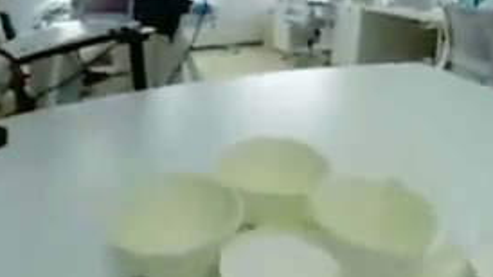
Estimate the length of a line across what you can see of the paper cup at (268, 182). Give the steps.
Actual size ≈ 5.6 cm
Edge pixels: (224, 182), (317, 182)
Apparent size = 317 - 224 = 93 px
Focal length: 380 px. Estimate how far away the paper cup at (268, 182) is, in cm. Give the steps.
Depth = focal length · actual size / apparent size = 380 · 5.6 / 93 = 22.9 cm
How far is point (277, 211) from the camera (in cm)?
20.5
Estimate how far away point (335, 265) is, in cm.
16.2
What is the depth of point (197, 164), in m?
0.413
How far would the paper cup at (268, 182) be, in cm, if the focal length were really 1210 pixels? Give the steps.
Depth = focal length · actual size / apparent size = 1210 · 5.6 / 93 = 72.9 cm
